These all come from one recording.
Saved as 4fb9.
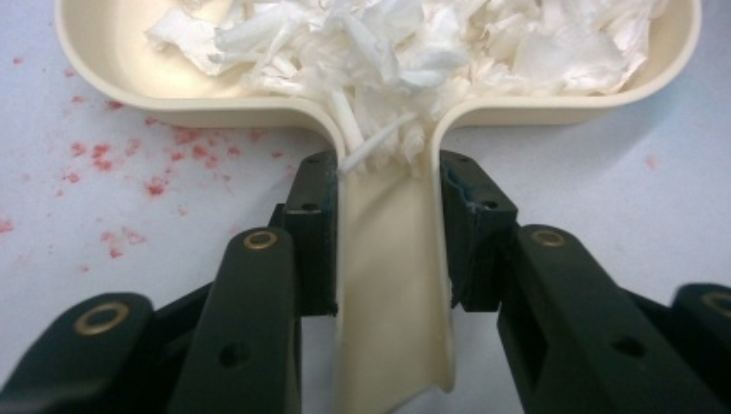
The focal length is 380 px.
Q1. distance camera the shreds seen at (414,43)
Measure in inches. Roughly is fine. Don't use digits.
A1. Four inches

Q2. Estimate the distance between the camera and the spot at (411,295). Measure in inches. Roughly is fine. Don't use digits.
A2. Four inches

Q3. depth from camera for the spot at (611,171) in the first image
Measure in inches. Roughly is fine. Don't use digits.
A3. Four inches

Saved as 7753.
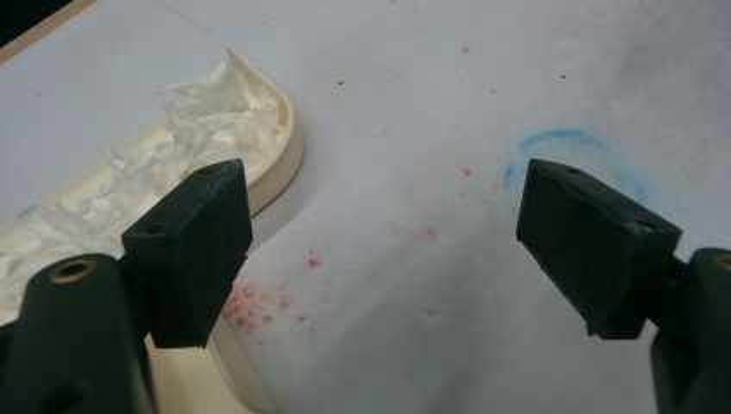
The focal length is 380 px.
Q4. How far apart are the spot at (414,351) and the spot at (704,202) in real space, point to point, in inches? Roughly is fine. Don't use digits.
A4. Four inches

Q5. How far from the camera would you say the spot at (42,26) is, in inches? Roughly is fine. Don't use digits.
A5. Fourteen inches

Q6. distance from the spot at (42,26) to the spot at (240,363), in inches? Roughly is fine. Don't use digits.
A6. Seventeen inches

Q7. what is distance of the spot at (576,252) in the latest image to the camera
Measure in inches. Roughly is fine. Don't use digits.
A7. Three inches

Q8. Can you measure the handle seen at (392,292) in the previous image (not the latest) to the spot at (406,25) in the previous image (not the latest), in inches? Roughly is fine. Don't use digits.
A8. Three inches

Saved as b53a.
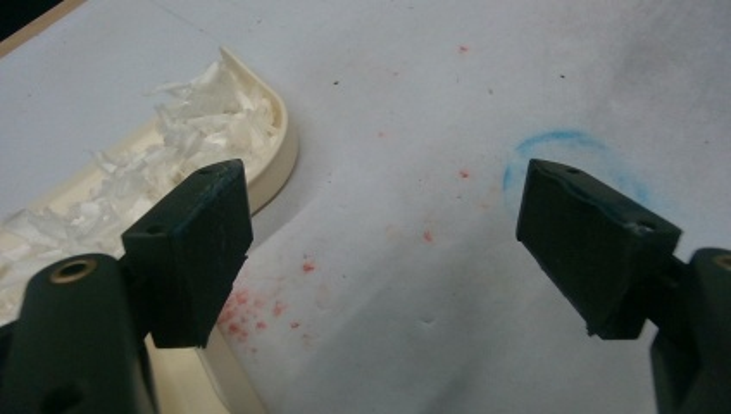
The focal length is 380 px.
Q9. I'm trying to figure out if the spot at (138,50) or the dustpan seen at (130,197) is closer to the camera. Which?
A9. The dustpan seen at (130,197)

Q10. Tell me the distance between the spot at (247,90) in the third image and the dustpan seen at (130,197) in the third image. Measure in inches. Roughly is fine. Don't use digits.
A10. Three inches

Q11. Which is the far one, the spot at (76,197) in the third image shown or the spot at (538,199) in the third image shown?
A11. The spot at (76,197) in the third image shown

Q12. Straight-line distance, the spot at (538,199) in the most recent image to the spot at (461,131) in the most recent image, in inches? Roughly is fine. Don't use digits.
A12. Three inches

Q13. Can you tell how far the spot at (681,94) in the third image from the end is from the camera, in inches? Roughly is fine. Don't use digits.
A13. Five inches

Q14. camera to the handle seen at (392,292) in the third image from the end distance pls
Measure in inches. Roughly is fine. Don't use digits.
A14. Four inches

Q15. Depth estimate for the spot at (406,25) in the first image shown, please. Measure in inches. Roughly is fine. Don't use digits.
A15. Four inches

